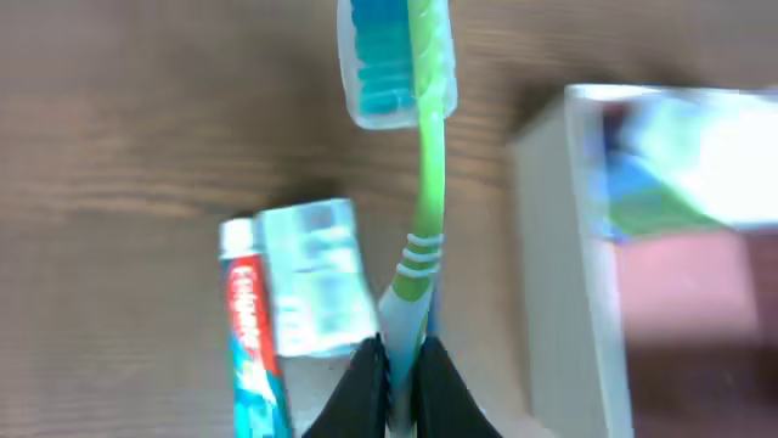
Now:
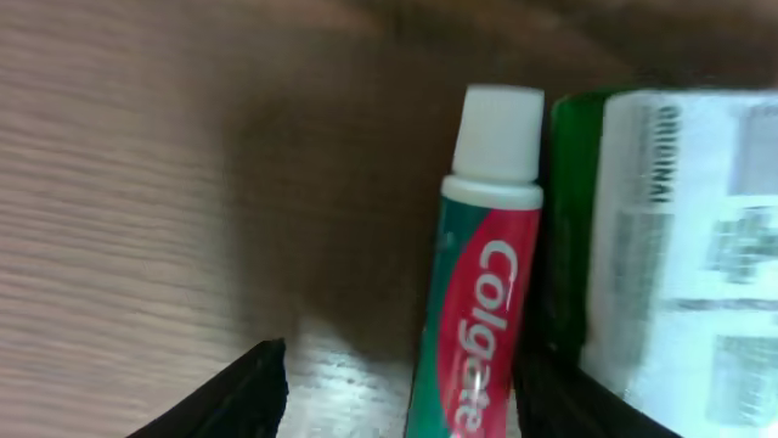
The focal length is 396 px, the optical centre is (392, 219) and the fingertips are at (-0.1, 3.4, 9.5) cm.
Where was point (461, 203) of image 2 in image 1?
[224, 259]
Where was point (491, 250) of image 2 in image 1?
[239, 270]
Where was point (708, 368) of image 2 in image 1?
[314, 291]
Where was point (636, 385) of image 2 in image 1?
[292, 303]
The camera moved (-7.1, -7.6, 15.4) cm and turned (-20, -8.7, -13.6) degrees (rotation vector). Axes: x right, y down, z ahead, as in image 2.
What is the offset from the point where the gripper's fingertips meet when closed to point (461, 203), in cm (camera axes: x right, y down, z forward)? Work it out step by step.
In image 1: (224, 259)
Lens distortion: small
Without the rotation = (224, 259) rotated by (20, 8.7, 13.6) degrees = (298, 87)
Shift in x = 298 - 461 = -163 px
Pixels from centre = 298 - 392 = -94 px
Depth = (focal length * move right - pixels from centre * move ahead) / shift = (396 * (-7.1) - (-94) * 15.4) / (-163) = (-2811.6 - (-1447.6)) / (-163) = -1364 / (-163) = 8.4 cm
Right of the camera = (x - centre x) * depth / focal length = (461 - 392) * 8.4 / 396 = 1.5 cm
Down from the camera = (y - centre y) * depth / focal length = (203 - 219) * 8.4 / 396 = -0.3 cm
Offset = (right, down, depth) - fingertips = (1.5, -0.3, 8.4) - (-0.1, 3.4, 9.5) = (1.6, -3.7, -1.1) cm
Is that point where the fingertips would close? no
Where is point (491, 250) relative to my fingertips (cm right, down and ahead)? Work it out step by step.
In image 1: (239, 270)
Lens distortion: small
Without the rotation = (239, 270) rotated by (20, 8.7, 13.6) degrees = (310, 102)
Shift in x = 310 - 491 = -181 px
Pixels from centre = 310 - 392 = -82 px
Depth = (focal length * move right - pixels from centre * move ahead) / shift = (396 * (-7.1) - (-82) * 15.4) / (-181) = (-2811.6 - (-1262.8)) / (-181) = -1548.8 / (-181) = 8.6 cm
Right of the camera = (x - centre x) * depth / focal length = (491 - 392) * 8.6 / 396 = 2.1 cm
Down from the camera = (y - centre y) * depth / focal length = (250 - 219) * 8.6 / 396 = 0.7 cm
Offset = (right, down, depth) - fingertips = (2.1, 0.7, 8.6) - (-0.1, 3.4, 9.5) = (2.2, -2.7, -0.9) cm
Is that point where the fingertips would close? no
